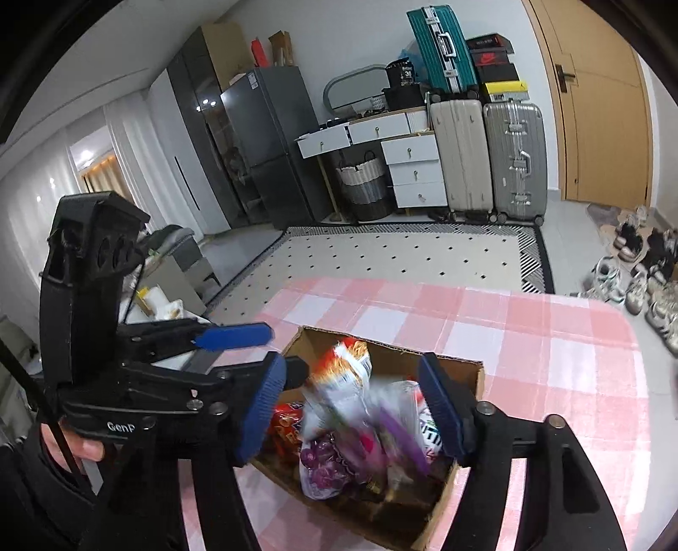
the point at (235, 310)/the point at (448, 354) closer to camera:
The point at (448, 354)
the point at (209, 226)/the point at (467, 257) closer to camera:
The point at (467, 257)
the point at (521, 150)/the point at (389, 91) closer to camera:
The point at (521, 150)
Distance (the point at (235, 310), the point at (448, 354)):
5.0 feet
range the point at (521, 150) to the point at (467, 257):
2.6 feet
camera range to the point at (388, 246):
5.3 feet
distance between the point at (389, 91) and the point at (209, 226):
9.7 feet
